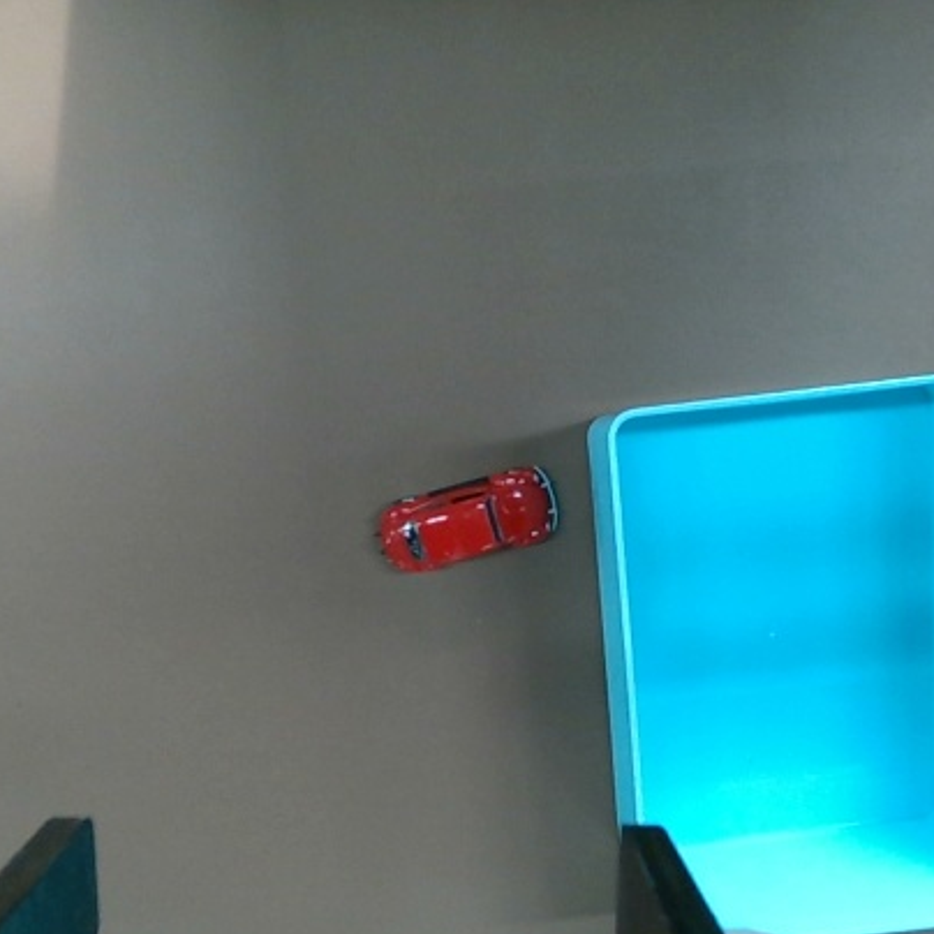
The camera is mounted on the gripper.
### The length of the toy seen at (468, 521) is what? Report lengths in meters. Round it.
Maybe 0.11 m.

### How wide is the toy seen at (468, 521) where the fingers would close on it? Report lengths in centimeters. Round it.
I'd put it at 4 cm.

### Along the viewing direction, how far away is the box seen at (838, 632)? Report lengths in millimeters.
565 mm from the camera.

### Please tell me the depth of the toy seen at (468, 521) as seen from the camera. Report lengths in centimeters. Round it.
That's 52 cm.

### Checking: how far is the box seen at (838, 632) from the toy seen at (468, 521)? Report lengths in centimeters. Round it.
Roughly 25 cm in a straight line.

